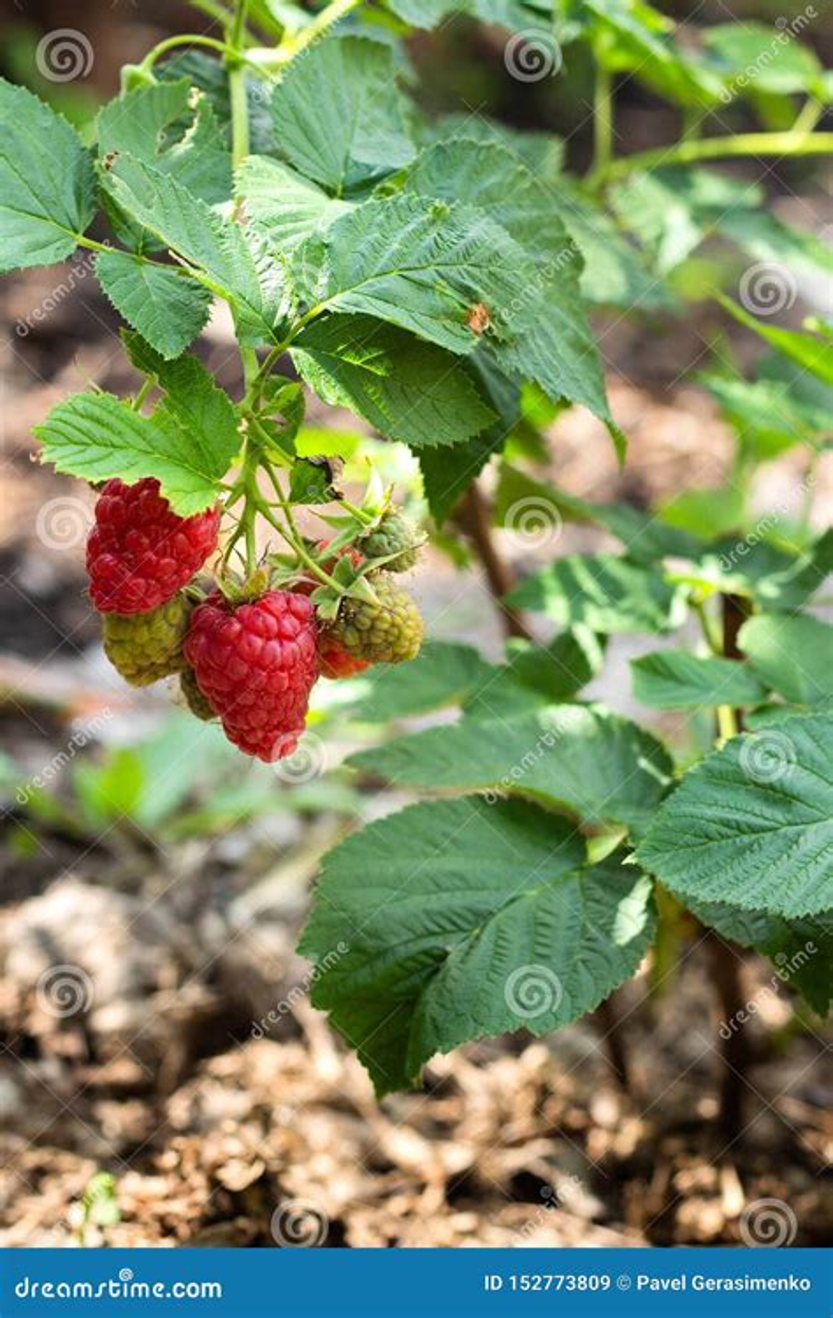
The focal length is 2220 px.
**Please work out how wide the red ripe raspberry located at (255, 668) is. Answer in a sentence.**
I'd put it at 1.8 cm.

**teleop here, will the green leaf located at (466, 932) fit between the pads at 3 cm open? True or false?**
false

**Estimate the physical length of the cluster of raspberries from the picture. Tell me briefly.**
4.8 cm, roughly.

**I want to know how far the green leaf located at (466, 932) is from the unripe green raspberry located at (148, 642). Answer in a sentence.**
I get 8.4 cm.

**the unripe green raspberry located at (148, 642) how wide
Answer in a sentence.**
I'd say 1.4 cm.

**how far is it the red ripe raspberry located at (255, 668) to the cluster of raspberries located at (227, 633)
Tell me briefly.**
roughly 0.7 cm

